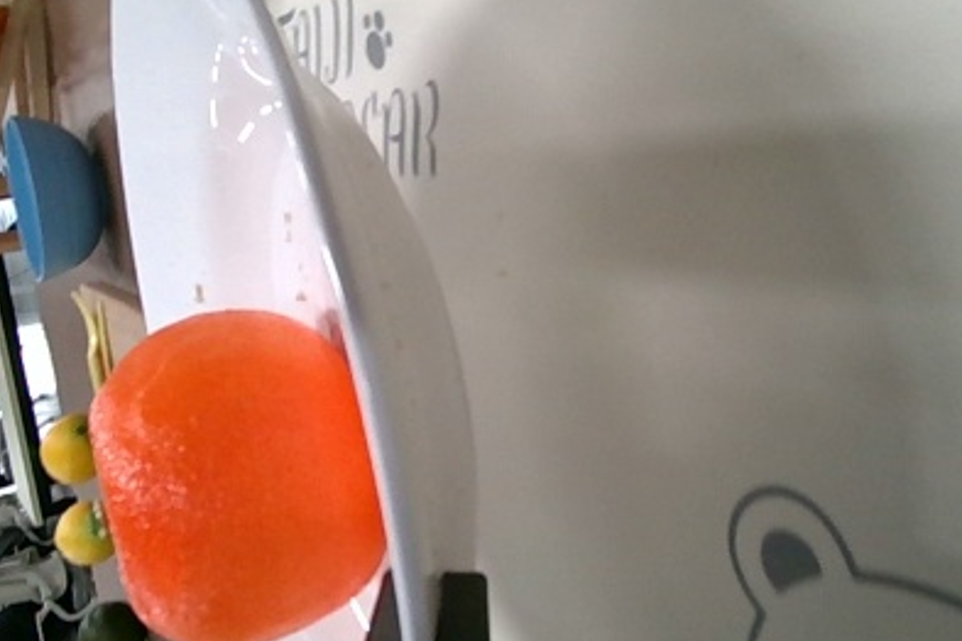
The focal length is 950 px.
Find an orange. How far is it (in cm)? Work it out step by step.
Position in the image: (231, 451)
Edges: (200, 317), (271, 637)
Size in pixels = √((271 − 200)² + (637 − 317)²) = 328 px
Physical size ≈ 6.6 cm
Distance = focal length × physical size / size in pixels = 950 × 6.6 / 328 = 19.1 cm
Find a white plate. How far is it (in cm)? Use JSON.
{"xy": [263, 196], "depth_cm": 24.2}
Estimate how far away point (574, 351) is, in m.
0.241
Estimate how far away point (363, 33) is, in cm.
30.9
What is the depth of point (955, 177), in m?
0.147
